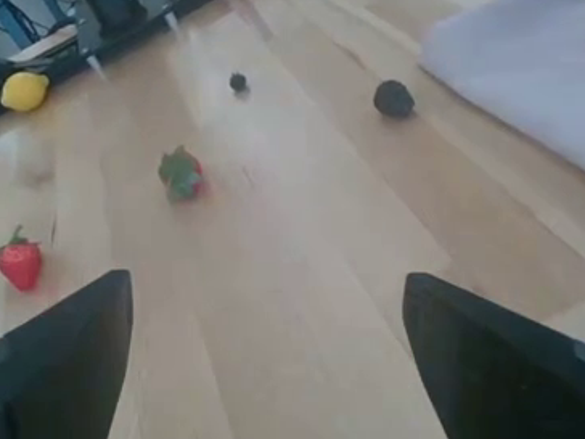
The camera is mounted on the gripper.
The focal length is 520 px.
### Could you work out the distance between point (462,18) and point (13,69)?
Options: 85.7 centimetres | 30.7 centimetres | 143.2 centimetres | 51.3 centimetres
51.3 centimetres

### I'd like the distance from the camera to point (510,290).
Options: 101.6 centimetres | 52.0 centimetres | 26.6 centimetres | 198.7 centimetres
26.6 centimetres

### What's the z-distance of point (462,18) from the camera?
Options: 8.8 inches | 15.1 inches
15.1 inches

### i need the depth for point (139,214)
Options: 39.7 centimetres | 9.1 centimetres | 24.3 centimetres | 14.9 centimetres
39.7 centimetres

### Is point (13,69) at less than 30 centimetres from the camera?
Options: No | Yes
No

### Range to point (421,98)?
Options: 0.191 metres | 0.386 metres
0.386 metres

